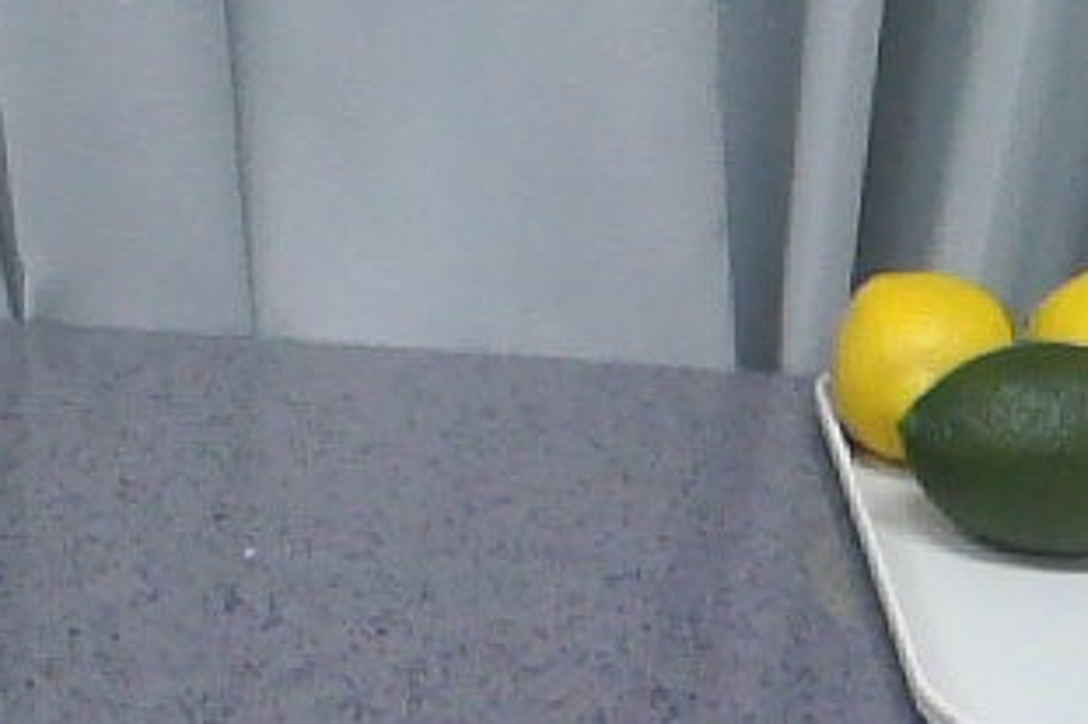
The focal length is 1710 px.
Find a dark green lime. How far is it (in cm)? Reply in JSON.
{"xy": [1044, 445], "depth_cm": 50.9}
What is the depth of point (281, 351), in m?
0.66
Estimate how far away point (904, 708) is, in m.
0.46
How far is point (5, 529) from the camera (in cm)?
50.7
